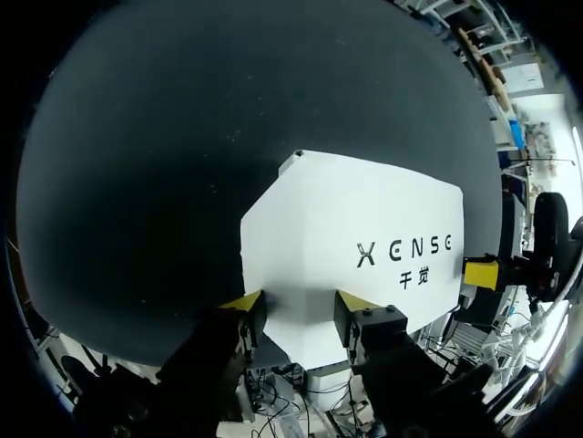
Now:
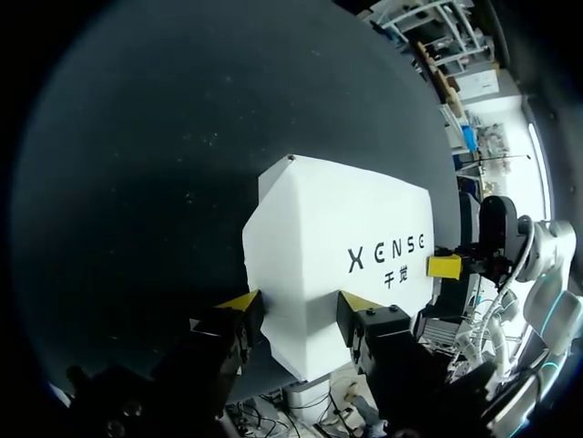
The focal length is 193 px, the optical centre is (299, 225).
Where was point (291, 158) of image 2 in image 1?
[299, 153]
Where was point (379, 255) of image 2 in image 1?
[395, 253]
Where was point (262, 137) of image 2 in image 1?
[281, 131]
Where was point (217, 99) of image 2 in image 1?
[238, 98]
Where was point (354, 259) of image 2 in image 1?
[364, 254]
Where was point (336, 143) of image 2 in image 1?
[360, 135]
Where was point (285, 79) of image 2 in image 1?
[306, 73]
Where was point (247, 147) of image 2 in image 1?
[266, 142]
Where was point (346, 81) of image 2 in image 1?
[374, 71]
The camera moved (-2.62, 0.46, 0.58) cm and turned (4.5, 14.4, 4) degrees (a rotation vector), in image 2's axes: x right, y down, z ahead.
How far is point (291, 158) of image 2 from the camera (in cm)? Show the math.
In image 1: (299, 153)
Lens distortion: small
Without the rotation = (299, 153) rotated by (-4.5, -14.4, -4) degrees = (245, 170)
Shift in x = 245 - 291 = -46 px
Pixels from centre = 245 - 299 = -54 px
Depth = (focal length * move right - pixels from centre * move ahead) / shift = (193 * (-2.62) - (-54) * 0.58) / (-46) = (-505.66 - (-31.32)) / (-46) = -474.34 / (-46) = 10.3 cm
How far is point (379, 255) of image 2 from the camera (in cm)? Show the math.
In image 1: (395, 253)
Lens distortion: too large to triangulate
Estimated depth ≈ 13.9 cm
